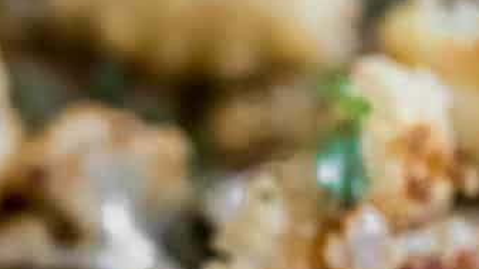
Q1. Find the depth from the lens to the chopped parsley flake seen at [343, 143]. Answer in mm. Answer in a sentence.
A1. The chopped parsley flake seen at [343, 143] has a depth from the camera of 385 mm.

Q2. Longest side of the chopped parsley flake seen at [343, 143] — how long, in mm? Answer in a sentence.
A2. Along its longest axis, the chopped parsley flake seen at [343, 143] measures 19 mm.

